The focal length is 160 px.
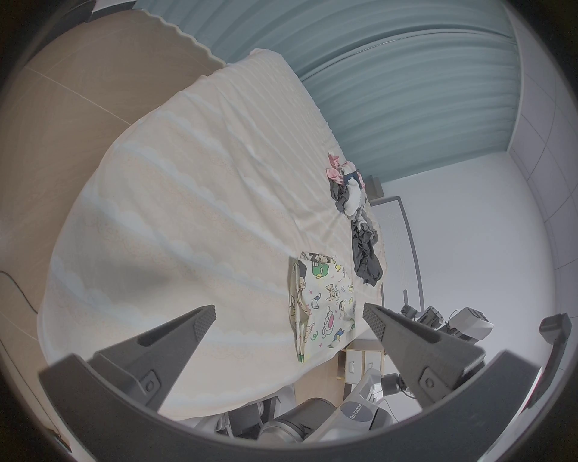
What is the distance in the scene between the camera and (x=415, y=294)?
1.277 metres

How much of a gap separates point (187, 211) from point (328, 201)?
0.507 meters

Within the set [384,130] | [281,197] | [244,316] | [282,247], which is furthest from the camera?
[384,130]

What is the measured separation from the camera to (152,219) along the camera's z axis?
0.410 feet

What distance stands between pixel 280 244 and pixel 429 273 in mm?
1852

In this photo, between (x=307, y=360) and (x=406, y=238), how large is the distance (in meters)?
1.868

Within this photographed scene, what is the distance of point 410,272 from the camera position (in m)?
1.395

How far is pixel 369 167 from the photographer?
182.3 centimetres

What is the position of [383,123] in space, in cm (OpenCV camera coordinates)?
(93.9, -107.8, 121.9)

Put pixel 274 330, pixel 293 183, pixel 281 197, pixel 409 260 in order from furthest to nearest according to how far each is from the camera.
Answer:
pixel 409 260 > pixel 293 183 > pixel 281 197 > pixel 274 330

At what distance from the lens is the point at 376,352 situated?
1.124 metres

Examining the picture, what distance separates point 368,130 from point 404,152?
23.72 inches

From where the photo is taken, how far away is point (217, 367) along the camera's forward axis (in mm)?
133

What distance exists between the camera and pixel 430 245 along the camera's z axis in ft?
4.480

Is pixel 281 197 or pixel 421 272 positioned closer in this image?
pixel 281 197

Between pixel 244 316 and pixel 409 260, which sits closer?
pixel 244 316

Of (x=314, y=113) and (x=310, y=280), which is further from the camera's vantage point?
(x=314, y=113)

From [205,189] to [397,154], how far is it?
2.137 m

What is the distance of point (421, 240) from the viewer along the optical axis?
145.1cm

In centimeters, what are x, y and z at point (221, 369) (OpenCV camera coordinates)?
(-7.9, 16.1, 13.5)

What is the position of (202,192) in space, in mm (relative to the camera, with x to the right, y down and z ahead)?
(-110, -49, 180)

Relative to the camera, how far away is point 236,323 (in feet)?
0.565

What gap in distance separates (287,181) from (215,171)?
19.7cm
